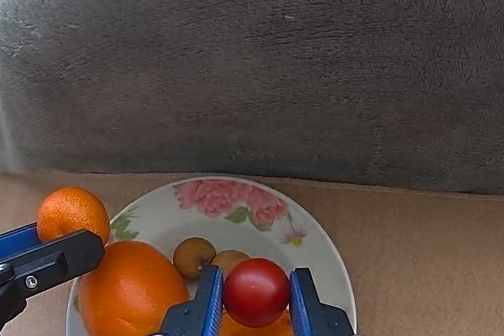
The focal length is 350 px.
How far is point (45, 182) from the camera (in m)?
0.304
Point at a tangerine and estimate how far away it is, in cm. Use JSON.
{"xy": [128, 295], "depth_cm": 16.0}
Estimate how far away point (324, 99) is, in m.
0.143
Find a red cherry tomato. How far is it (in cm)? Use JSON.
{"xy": [257, 290], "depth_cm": 11.0}
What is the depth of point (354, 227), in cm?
20.1
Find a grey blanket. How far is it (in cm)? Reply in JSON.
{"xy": [421, 18], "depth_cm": 9.4}
